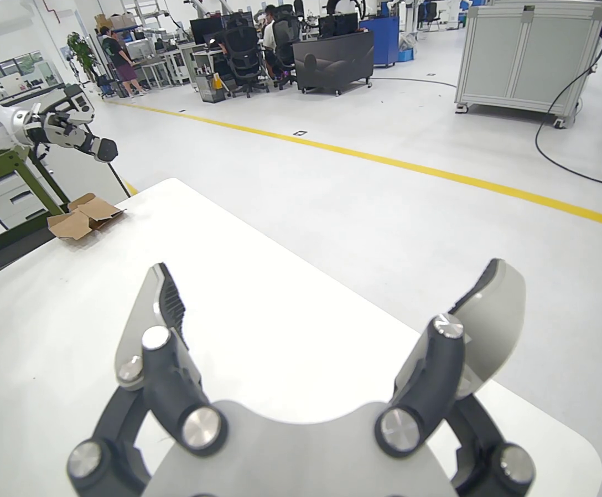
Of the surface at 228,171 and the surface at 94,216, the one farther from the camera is the surface at 228,171.
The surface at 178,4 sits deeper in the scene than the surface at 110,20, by 77 cm.
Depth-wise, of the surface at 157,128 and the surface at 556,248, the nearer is the surface at 556,248.
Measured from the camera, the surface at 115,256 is 56 cm away.
